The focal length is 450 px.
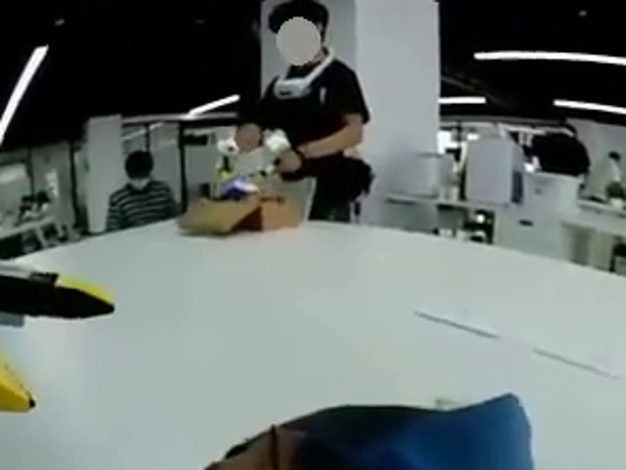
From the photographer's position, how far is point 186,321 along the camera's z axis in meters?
0.601

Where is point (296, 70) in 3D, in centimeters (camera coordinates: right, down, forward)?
(-7.2, -67.4, 172.4)

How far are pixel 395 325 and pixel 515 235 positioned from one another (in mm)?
2062

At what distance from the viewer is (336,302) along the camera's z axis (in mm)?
650

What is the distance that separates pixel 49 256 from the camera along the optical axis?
1422mm

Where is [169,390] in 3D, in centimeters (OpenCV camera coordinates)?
(-14.1, 14.4, 39.8)

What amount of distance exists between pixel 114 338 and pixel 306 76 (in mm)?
1383

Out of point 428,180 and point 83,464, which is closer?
point 83,464

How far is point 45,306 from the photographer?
10.05 inches

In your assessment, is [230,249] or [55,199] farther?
[55,199]

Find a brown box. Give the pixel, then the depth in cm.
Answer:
[235, 213], 136.7 cm

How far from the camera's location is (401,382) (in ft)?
1.296

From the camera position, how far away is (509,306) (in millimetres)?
610

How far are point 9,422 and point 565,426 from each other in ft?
1.728

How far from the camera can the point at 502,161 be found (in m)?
2.395

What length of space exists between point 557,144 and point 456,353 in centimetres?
421.1

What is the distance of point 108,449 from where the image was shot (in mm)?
304

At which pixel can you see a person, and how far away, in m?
[298,121], 1.713 m

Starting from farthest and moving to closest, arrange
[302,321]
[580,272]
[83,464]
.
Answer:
[580,272] → [302,321] → [83,464]
